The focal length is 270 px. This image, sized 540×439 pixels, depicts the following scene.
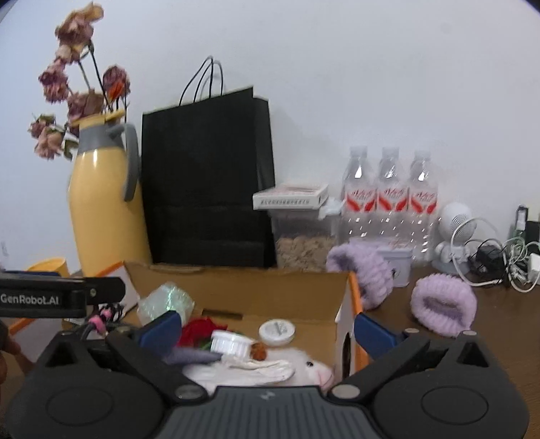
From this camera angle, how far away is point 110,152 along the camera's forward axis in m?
0.376

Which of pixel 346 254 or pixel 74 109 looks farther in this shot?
pixel 74 109

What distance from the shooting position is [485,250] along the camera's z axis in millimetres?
408

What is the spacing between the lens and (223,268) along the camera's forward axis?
320 millimetres

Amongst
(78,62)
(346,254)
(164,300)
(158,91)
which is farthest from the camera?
(158,91)

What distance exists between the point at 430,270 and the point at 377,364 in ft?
1.562

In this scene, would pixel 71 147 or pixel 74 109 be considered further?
pixel 71 147

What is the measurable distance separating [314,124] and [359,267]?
0.311 meters

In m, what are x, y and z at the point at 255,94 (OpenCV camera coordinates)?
(-0.030, -0.265, 0.519)

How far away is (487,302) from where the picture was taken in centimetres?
30.1

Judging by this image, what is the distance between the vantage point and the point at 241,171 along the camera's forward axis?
0.438 meters

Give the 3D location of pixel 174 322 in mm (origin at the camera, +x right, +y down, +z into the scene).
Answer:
(-46, 48, 115)

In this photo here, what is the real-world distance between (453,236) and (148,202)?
0.590 metres

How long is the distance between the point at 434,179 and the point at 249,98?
1.182 ft

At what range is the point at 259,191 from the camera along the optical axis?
0.435 m

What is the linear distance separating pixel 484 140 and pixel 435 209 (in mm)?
216

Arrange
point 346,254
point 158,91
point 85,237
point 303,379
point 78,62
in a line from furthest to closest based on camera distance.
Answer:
1. point 158,91
2. point 78,62
3. point 85,237
4. point 346,254
5. point 303,379

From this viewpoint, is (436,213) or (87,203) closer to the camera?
(87,203)

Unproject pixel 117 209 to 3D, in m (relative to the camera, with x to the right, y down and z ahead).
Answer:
(-0.243, -0.022, 0.378)

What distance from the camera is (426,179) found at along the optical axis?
438 mm

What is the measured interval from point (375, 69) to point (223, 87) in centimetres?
32.0

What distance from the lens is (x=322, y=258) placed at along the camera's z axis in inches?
16.41

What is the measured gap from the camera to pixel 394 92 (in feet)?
1.476
